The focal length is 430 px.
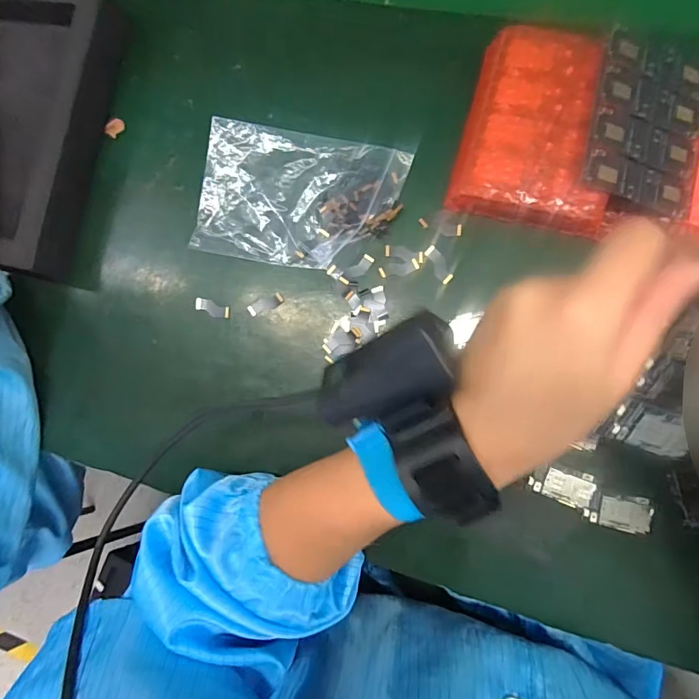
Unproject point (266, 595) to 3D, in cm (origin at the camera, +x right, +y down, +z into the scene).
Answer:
(-4.4, 13.2, 23.0)

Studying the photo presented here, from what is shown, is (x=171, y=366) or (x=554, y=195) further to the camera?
(x=171, y=366)

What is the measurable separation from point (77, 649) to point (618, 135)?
415 mm

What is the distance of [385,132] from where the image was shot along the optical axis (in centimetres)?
31.0

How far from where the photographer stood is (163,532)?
0.24 meters

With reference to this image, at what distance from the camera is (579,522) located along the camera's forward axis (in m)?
0.27

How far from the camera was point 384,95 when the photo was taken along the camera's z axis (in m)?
0.32

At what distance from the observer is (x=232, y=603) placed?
0.23m

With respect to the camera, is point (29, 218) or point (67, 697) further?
point (29, 218)

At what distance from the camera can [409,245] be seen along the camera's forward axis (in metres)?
0.30

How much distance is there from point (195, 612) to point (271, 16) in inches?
15.81

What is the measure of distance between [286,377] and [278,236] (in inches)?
4.04

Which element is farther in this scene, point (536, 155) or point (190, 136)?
point (190, 136)

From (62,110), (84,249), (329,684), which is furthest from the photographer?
(84,249)

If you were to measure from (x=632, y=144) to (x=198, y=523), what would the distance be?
338mm

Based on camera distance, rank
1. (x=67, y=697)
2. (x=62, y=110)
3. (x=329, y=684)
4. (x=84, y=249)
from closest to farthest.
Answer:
(x=67, y=697) < (x=329, y=684) < (x=62, y=110) < (x=84, y=249)

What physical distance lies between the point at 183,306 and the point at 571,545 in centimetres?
31.4

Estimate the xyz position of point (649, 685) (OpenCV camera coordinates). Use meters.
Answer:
(0.262, 0.293, 0.376)

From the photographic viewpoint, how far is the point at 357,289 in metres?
0.31

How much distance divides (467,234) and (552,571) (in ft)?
0.74

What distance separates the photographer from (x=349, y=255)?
12.02 inches

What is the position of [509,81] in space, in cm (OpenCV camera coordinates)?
(10.1, -17.0, 27.2)

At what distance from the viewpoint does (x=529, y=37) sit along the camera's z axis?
27.3 centimetres
